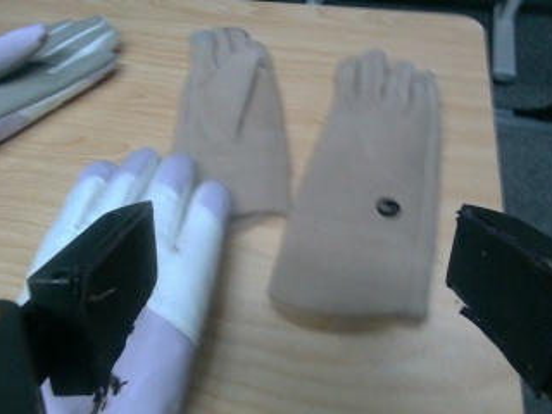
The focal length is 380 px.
Comparing how far the spot at column 301, row 102 and the spot at column 233, row 328 are from the camera, the farther is the spot at column 301, row 102.
As far as I can tell, the spot at column 264, row 388 is 18.8 cm from the camera.
Measured from the camera, the closer of the spot at column 449, row 116 and the spot at column 204, row 314 is the spot at column 204, row 314.
From the lens, the spot at column 497, row 333 is about 7.8 cm away.
The spot at column 264, row 388 lies at a distance from the spot at column 449, row 116 of about 24.5 cm.
